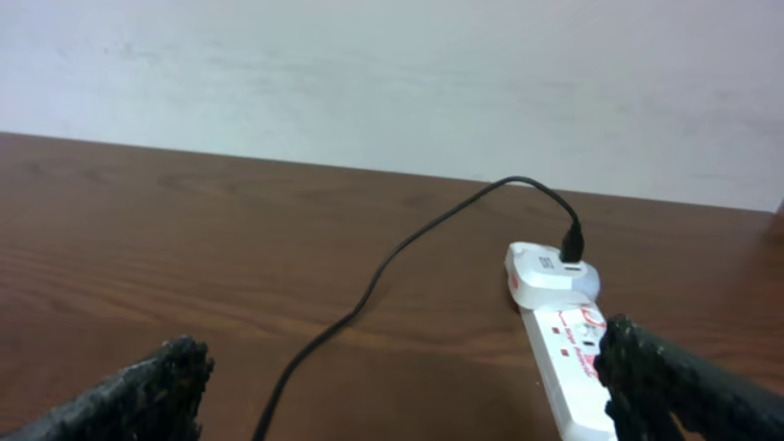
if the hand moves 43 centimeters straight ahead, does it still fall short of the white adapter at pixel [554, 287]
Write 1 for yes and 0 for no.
0

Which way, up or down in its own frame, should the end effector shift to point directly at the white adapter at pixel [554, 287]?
Down.

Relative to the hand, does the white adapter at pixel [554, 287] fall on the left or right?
Right.

